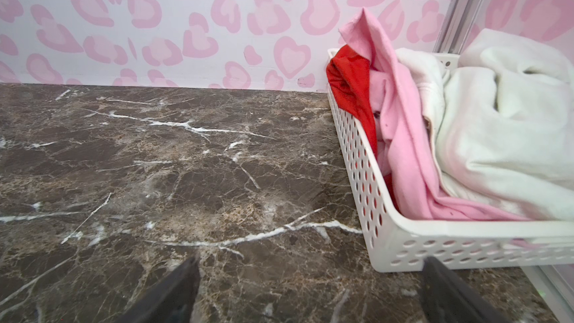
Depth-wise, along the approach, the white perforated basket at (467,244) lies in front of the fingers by 4.3 cm.
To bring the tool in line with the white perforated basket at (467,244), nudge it right.
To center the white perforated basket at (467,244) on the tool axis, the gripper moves 10.4 cm right and 3.4 cm down.
